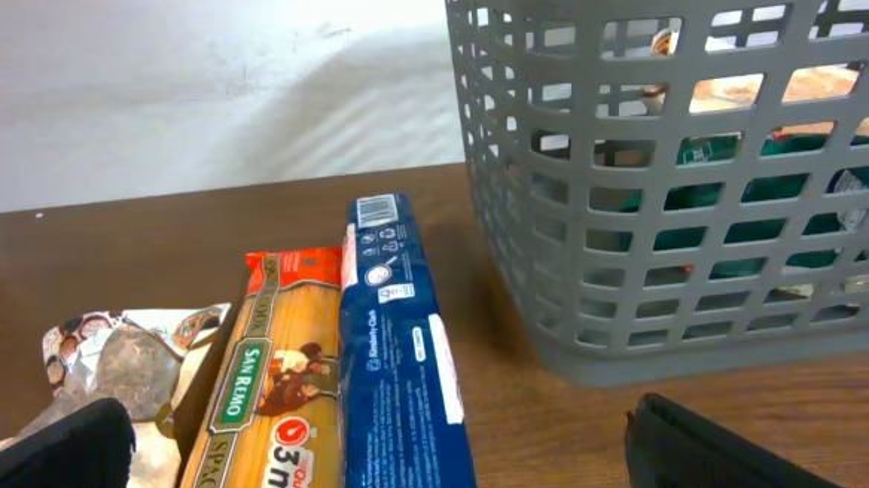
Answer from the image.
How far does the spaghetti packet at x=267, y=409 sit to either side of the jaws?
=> Left 3 inches
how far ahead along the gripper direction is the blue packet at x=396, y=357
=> About 5 inches
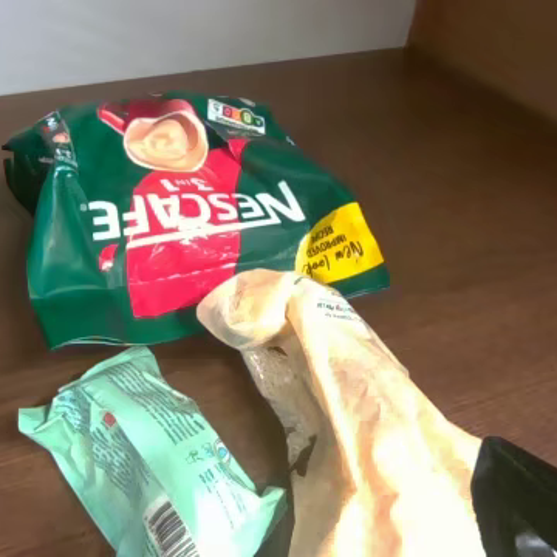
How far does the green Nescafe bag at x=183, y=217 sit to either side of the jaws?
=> Left 1 inch
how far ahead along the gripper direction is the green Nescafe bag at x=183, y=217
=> About 8 inches
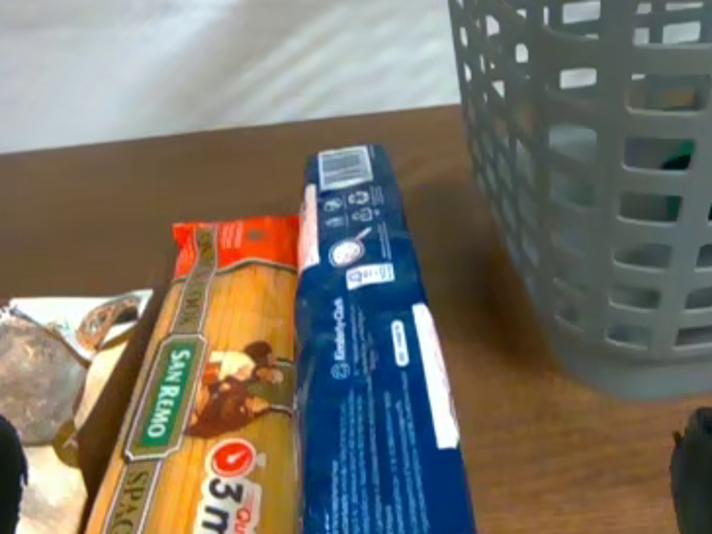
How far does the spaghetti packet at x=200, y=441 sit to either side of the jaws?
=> Left 3 inches
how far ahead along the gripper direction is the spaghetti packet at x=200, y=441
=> About 5 inches
